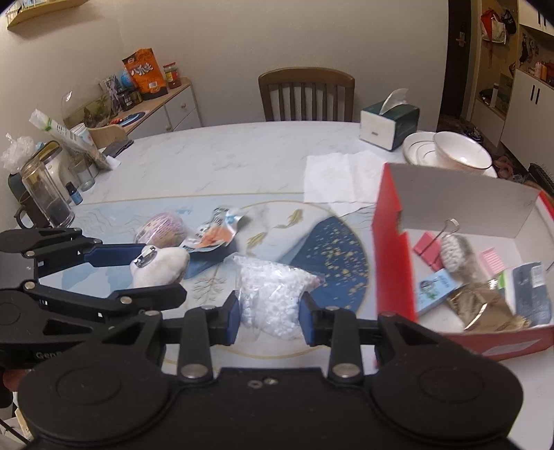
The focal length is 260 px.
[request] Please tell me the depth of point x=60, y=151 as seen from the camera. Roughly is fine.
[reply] 0.48m
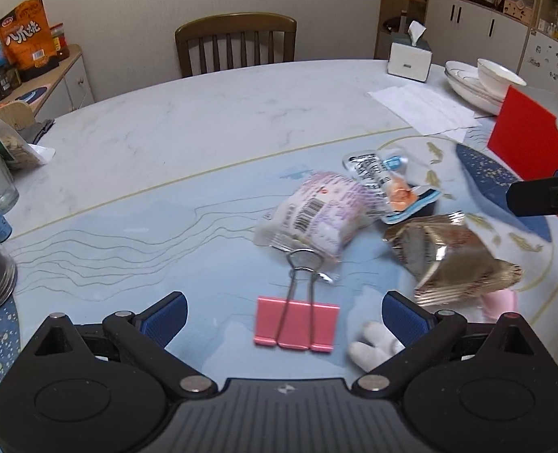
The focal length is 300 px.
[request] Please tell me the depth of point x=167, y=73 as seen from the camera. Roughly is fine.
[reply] 1.00m
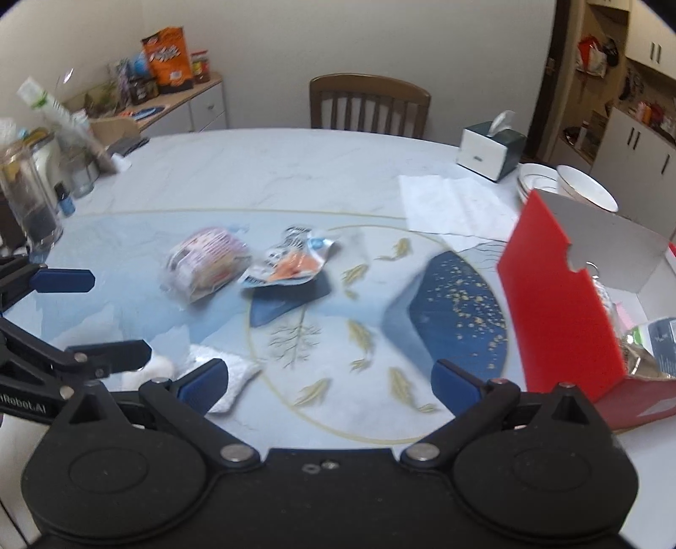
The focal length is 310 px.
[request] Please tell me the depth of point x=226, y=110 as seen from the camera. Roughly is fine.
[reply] 1.10m
